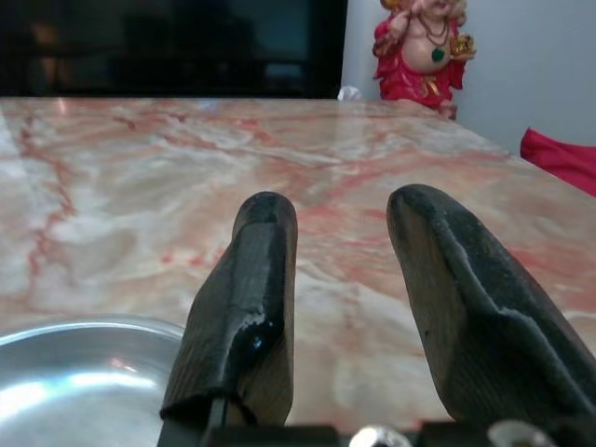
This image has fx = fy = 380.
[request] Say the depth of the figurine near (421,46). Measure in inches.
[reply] It's 45.5 inches away.
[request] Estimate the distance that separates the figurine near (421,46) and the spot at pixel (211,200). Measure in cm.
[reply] My estimate is 103.1 centimeters.
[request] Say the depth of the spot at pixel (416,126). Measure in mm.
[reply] The depth is 692 millimeters.
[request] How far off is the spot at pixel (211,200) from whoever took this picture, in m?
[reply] It's 0.395 meters away.
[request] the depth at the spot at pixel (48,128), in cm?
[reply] Roughly 58.2 centimeters from the viewpoint.
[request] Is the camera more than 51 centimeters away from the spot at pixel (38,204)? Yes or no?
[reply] no
